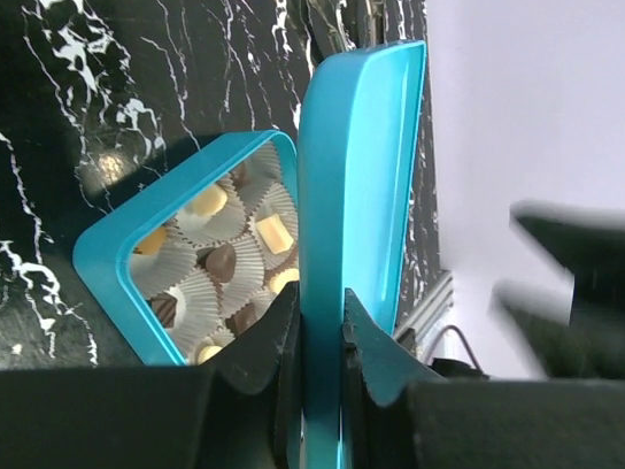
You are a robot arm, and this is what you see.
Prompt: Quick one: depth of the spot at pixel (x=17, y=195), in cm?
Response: About 26.9 cm.

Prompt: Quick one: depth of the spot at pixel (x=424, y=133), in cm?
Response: About 76.0 cm.

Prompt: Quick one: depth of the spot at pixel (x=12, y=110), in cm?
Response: About 26.3 cm.

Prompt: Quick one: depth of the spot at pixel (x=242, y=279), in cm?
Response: About 39.5 cm.

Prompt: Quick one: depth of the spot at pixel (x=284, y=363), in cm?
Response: About 8.1 cm.

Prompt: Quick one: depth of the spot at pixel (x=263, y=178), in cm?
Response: About 40.6 cm.

